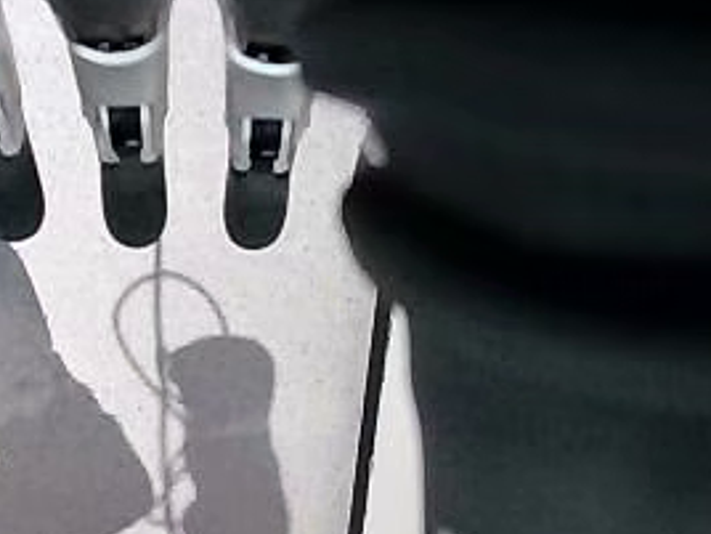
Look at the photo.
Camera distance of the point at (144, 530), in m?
0.725

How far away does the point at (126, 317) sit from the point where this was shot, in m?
0.706

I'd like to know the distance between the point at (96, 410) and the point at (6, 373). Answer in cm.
8.6

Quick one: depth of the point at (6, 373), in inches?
26.1

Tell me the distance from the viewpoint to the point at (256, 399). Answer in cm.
76.2

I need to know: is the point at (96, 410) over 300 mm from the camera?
Yes

